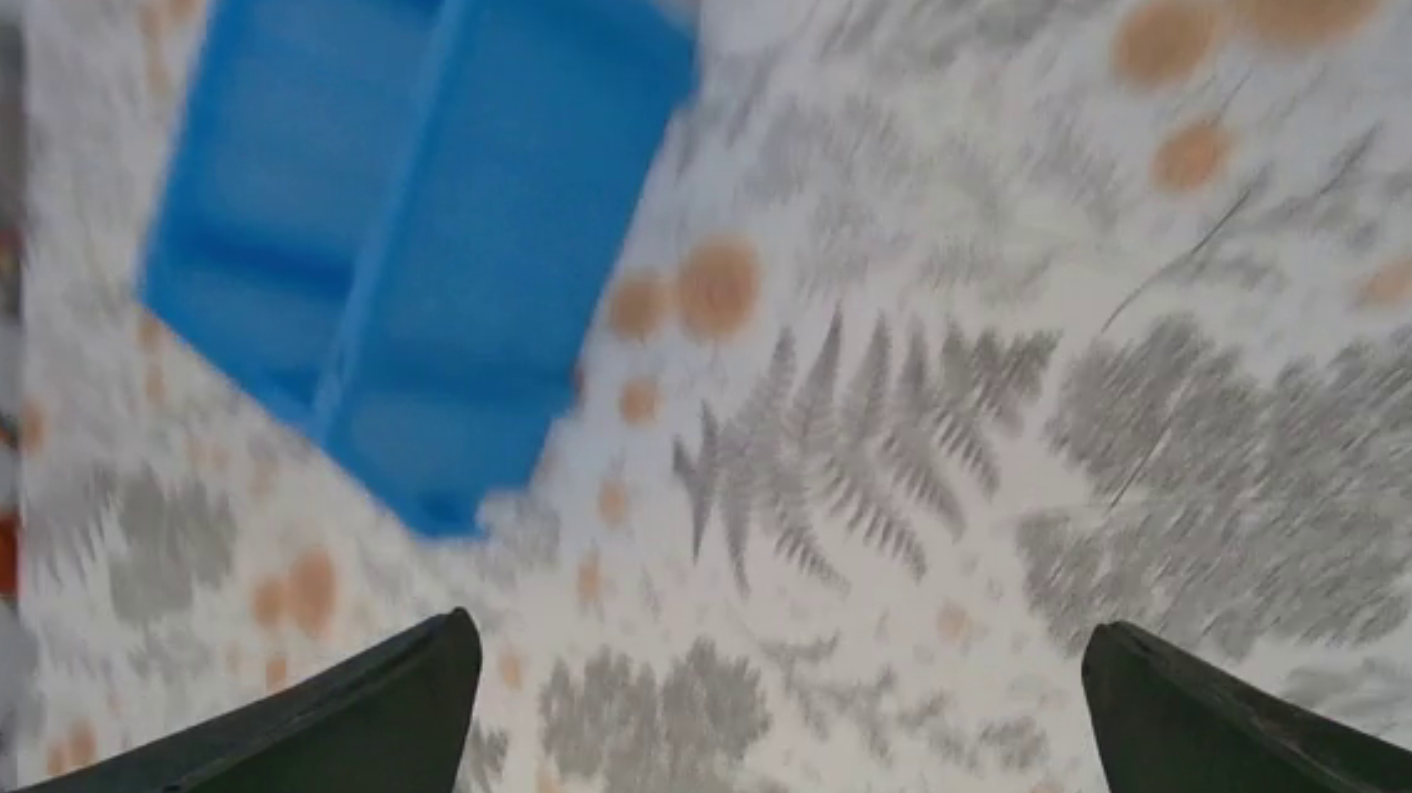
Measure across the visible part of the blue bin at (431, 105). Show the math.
Physical size ≈ 17.5 cm
Opposite edges: (186, 112), (607, 276)
Size in pixels = √((607 - 186)² + (276 - 112)²) = 452 px
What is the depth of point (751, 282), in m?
0.373
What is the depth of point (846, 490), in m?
0.349
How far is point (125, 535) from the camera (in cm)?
62.7
